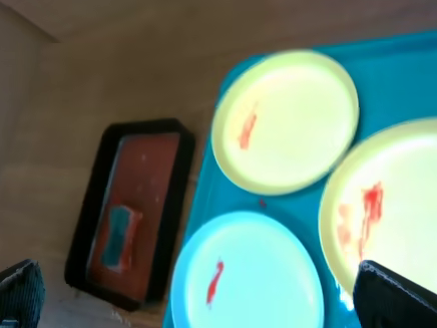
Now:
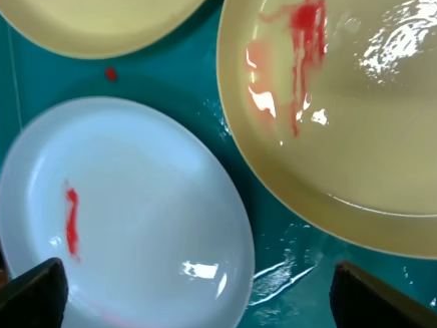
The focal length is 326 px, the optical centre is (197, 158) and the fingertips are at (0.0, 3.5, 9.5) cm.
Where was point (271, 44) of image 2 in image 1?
[352, 206]
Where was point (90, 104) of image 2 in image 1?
[246, 215]
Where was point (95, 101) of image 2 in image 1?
[250, 214]
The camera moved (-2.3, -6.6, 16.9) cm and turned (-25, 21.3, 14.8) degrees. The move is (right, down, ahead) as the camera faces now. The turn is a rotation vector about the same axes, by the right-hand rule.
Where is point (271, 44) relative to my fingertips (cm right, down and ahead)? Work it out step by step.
In image 1: (352, 206)
Lens distortion: small
With the camera's turn undone = (352, 206) rotated by (25, -21.3, -14.8) degrees = (213, 38)
Parallax in x = 213 - 271 = -58 px
Pixels from centre = 213 - 197 = 16 px
Depth = (focal length × move right - pixels from centre × move ahead) / parallax = (326 × (-2.3) - 16 × 16.9) / (-58) = (-749.8 - 270.4) / (-58) = -1020.2 / (-58) = 17.6 cm
Right of the camera = (x - centre x) × depth / focal length = (271 - 197) × 17.6 / 326 = 4.0 cm
Down from the camera = (y - centre y) × depth / focal length = (44 - 158) × 17.6 / 326 = -6.2 cm
Offset = (right, down, depth) - fingertips = (4.0, -6.2, 17.6) - (0.0, 3.5, 9.5) = (4.0, -9.7, 8.1) cm
Between the fingers? no
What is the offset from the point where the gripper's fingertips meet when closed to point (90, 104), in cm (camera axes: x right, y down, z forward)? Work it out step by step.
In image 1: (246, 215)
Lens distortion: small
With the camera's turn undone = (246, 215) rotated by (25, -21.3, -14.8) degrees = (116, 71)
Parallax in y = 71 - 104 = -33 px
Pixels from centre = 71 - 158 = -87 px
Depth = (focal length × move down - pixels from centre × move ahead) / parallax = (326 × (-6.6) - (-87) × 16.9) / (-33) = (-2151.6 - (-1470.3)) / (-33) = -681.3 / (-33) = 20.6 cm
Right of the camera = (x - centre x) × depth / focal length = (90 - 197) × 20.6 / 326 = -6.8 cm
Down from the camera = (y - centre y) × depth / focal length = (104 - 158) × 20.6 / 326 = -3.4 cm
Offset = (right, down, depth) - fingertips = (-6.8, -3.4, 20.6) - (0.0, 3.5, 9.5) = (-6.8, -6.9, 11.1) cm
Between the fingers? no
